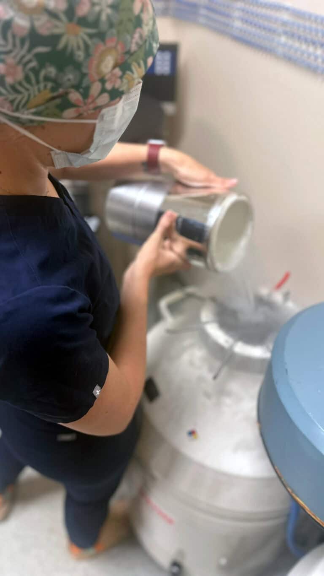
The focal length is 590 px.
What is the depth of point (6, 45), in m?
0.653
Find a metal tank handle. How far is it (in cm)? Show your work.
Pixel: (174, 299)
Edges: (160, 312), (194, 287)
Size in the image = sqrt((194 - 160)^2 + (312 - 287)^2) = 42 px
True size: about 9.7 cm
Depth = focal length * true size / size in the image = 590 * 9.7 / 42 = 136.3 cm
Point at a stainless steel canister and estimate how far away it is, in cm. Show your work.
Pixel: (191, 220)
Edges: (106, 200), (250, 236)
Size in the image = sqrt((250 - 106)^2 + (236 - 200)^2) = 148 px
True size: about 30.9 cm
Depth = focal length * true size / size in the image = 590 * 30.9 / 148 = 123.2 cm
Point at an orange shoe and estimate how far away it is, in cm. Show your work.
Pixel: (107, 533)
Edges: (75, 559), (128, 512)
Size in the image = sqrt((128 - 75)^2 + (559 - 512)^2) = 71 px
True size: about 17.8 cm
Depth = focal length * true size / size in the image = 590 * 17.8 / 71 = 147.9 cm
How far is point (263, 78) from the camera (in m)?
1.298
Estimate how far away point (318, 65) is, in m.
1.131
